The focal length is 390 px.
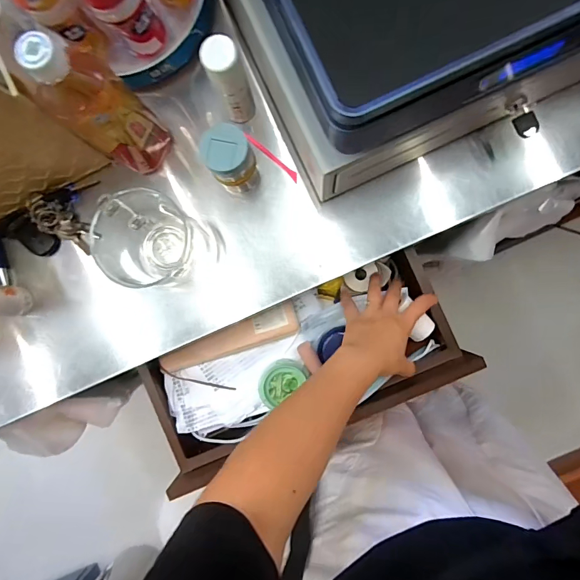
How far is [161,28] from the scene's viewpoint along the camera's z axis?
426 millimetres

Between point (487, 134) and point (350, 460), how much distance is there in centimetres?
42.2

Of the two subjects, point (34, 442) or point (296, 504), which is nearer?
point (296, 504)

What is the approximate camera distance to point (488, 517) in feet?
1.12

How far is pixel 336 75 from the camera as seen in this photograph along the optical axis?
85.4 cm

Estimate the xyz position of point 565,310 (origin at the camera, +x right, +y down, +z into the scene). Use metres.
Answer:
(0.988, 0.075, 1.388)

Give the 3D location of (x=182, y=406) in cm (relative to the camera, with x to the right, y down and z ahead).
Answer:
(-15.5, 16.8, 55.7)

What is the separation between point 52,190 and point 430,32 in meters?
0.76

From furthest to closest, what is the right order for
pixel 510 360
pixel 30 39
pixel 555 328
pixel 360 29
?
pixel 510 360 > pixel 555 328 > pixel 360 29 > pixel 30 39

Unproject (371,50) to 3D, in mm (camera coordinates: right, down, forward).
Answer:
(173, -507, 824)

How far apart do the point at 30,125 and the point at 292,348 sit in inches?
15.31

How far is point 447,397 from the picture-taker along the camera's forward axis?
0.76m

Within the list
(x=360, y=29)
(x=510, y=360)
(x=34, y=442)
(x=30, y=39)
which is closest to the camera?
(x=30, y=39)

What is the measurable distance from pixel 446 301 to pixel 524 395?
1.561 ft

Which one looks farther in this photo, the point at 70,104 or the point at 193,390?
the point at 193,390

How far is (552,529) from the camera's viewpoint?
32.0 cm

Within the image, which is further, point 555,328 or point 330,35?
point 555,328

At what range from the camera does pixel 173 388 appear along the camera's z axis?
1.851ft

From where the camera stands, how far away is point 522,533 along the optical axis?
12.70 inches

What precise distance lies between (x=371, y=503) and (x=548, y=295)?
1.35 m

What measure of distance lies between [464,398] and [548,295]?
0.93 metres

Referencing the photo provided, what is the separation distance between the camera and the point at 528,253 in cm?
146.5

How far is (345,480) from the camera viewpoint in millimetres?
454
